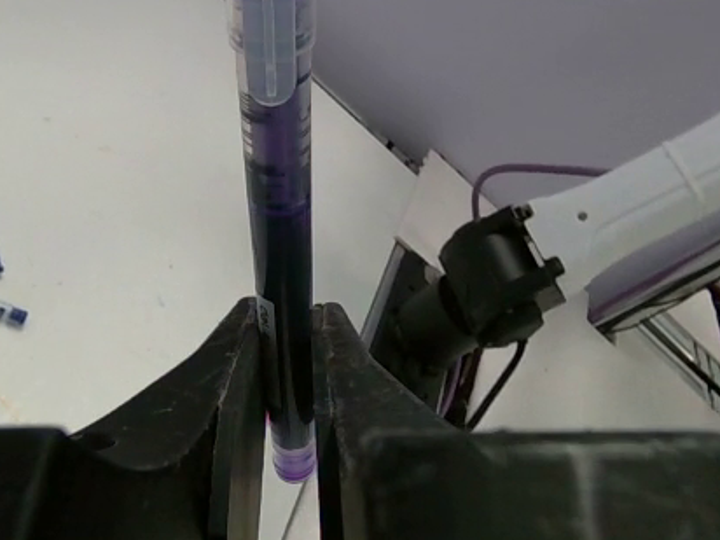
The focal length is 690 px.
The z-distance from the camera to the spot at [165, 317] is 17 inches.
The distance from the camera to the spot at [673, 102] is 28 inches.
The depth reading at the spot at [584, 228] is 19 inches.
